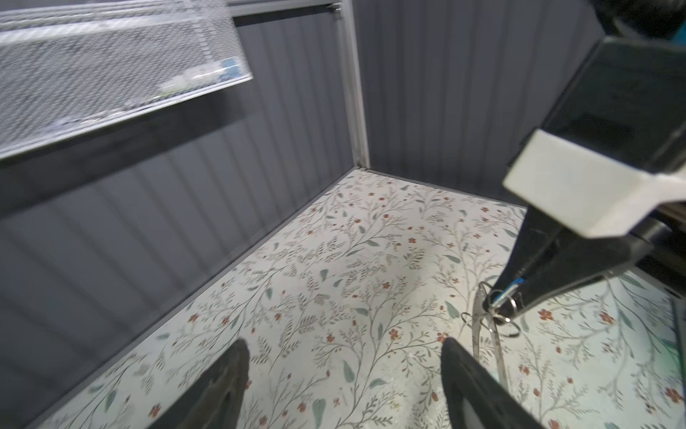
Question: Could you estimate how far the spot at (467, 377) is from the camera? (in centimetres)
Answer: 7.4 cm

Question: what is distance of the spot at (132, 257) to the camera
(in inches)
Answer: 17.9 in

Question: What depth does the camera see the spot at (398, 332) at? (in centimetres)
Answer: 39.5 cm

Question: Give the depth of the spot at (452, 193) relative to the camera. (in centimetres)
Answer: 64.5 cm

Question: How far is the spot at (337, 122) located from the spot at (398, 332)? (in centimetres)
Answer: 60.3 cm

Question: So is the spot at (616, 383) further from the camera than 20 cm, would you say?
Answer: yes

